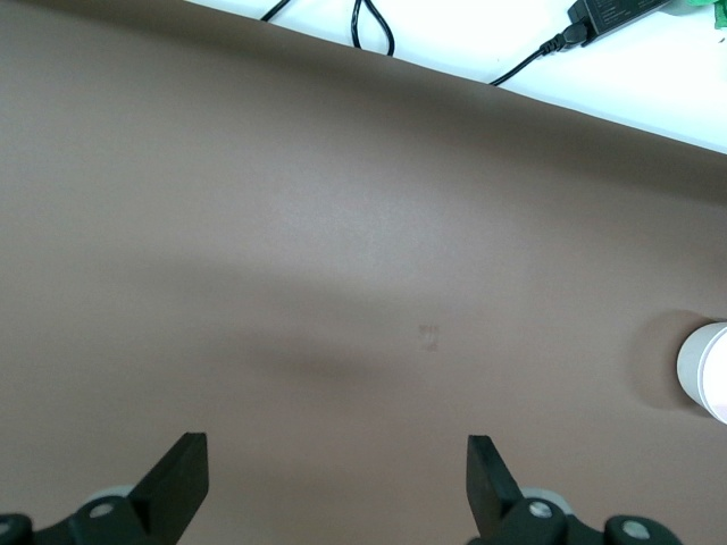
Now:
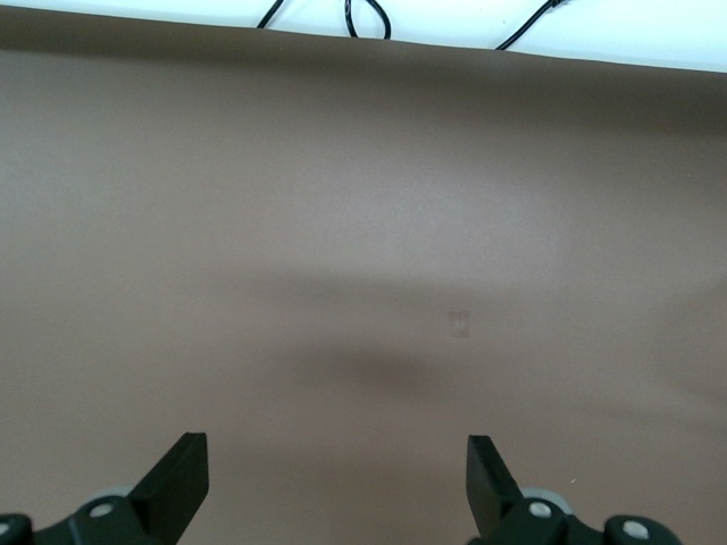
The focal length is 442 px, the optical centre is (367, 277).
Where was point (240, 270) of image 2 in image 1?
[215, 265]
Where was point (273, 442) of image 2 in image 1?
[231, 444]
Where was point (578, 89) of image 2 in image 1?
[556, 132]
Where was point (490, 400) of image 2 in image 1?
[449, 411]
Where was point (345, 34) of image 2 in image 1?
[349, 43]
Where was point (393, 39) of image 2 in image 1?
[395, 57]
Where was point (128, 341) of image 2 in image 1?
[79, 329]
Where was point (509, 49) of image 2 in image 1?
[500, 86]
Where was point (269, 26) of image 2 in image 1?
[273, 21]
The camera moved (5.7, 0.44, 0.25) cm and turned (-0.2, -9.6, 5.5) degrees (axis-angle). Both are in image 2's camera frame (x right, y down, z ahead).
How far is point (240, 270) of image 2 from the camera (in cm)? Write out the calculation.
Same point in image 1: (215, 265)
Lens distortion: small
Corrected for the turn = (215, 265) rotated by (0.2, 9.6, -5.5) degrees = (293, 275)
Disparity in x = 293 − 240 = 53 px
Pixels from centre = 293 − 367 = -74 px
Depth = (focal length × move right − pixels from centre × move ahead) / disparity = (442 × 5.7 − (-74) × 0.25) / 53 = (2519.4 − (-18.5)) / 53 = 2537.9 / 53 = 47.9 cm
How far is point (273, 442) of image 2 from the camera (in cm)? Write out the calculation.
Same point in image 1: (231, 444)
Lens distortion: small
Corrected for the turn = (231, 444) rotated by (0.2, 9.6, -5.5) degrees = (325, 445)
Disparity in x = 325 − 273 = 52 px
Pixels from centre = 325 − 367 = -42 px
Depth = (focal length × move right − pixels from centre × move ahead) / disparity = (442 × 5.7 − (-42) × 0.25) / 52 = (2519.4 − (-10.5)) / 52 = 2529.9 / 52 = 48.7 cm
